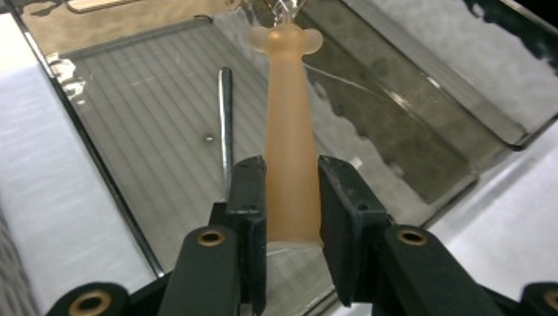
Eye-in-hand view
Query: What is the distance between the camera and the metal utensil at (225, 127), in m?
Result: about 0.248 m
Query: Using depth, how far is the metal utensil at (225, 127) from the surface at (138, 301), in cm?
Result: about 19.5 cm
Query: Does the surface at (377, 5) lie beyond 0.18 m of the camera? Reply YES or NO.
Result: YES
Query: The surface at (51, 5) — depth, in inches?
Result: about 8.9 in
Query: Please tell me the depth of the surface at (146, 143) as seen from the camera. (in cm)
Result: about 22.7 cm
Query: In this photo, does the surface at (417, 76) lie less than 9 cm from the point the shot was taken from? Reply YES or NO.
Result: NO
